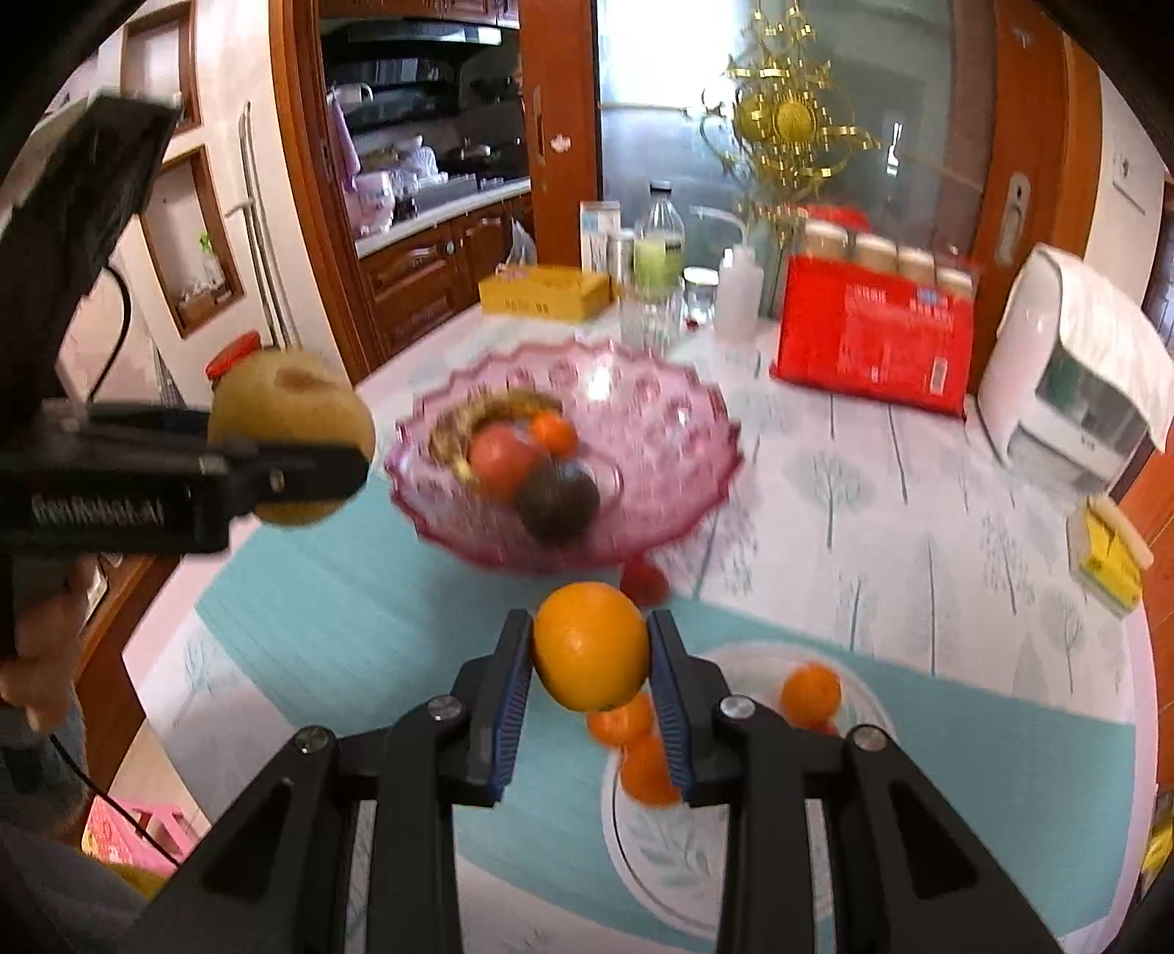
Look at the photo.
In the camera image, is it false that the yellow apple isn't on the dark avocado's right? No
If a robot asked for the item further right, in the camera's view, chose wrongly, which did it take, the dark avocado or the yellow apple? The yellow apple
